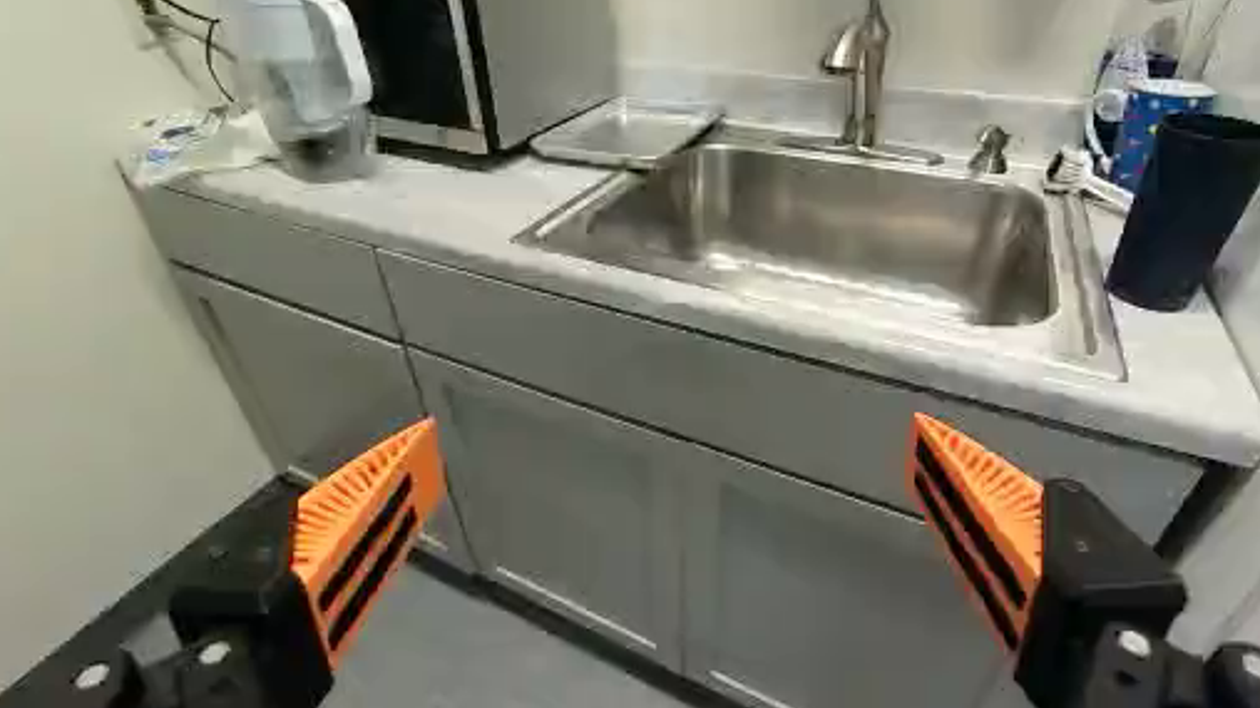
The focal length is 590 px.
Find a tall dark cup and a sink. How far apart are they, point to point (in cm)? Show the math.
Tall dark cup: pixel (1194, 204), depth ~ 49.1 cm
Sink: pixel (856, 237), depth ~ 92.2 cm
Difference in the image plane ~ 15.3 cm
Depth difference = 92.2 - 49.1 = 43.1 cm
Straight-line distance = sqrt(difference in the image plane**2 + depth difference**2) = sqrt(15.3**2 + 43.1**2) = 45.7 cm
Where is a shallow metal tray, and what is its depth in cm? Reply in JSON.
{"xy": [630, 132], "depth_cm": 95.4}
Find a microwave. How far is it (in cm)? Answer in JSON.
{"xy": [448, 23], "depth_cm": 76.1}
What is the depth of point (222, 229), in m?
0.870
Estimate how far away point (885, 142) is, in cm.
96.1
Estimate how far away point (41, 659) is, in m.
0.994
